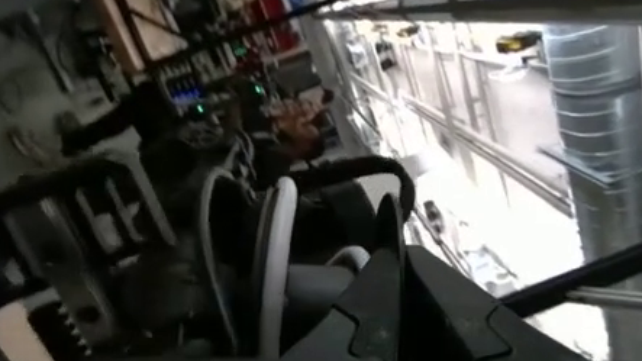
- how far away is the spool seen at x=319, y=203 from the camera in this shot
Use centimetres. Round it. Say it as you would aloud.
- Twenty-three centimetres.
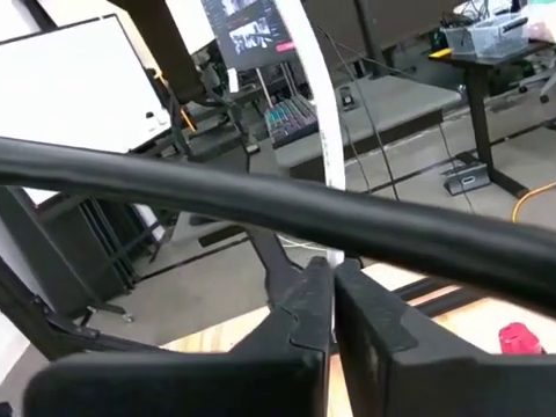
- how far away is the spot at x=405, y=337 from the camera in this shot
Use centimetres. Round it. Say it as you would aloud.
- Six centimetres.
